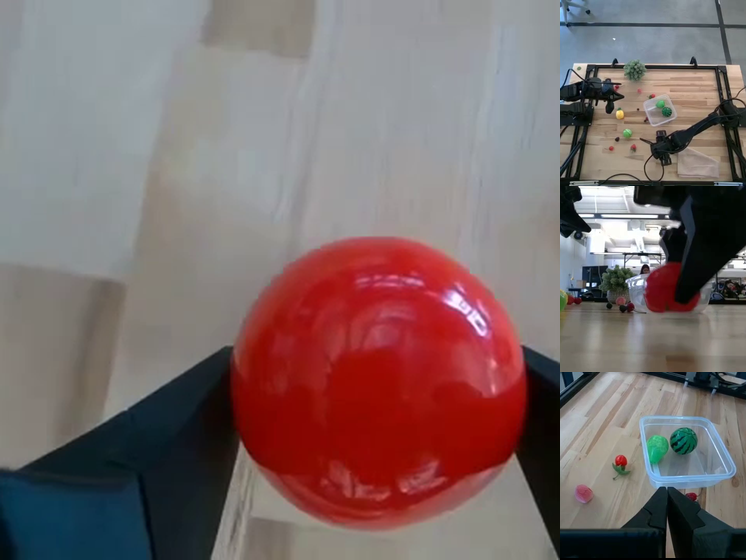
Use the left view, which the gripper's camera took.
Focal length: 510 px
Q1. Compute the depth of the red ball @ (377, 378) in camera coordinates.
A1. Approximately 76 mm.

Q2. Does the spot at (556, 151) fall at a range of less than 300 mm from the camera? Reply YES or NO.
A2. YES.

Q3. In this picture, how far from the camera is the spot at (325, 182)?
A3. Approximately 142 mm.

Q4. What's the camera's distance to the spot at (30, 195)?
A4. Approximately 149 mm.

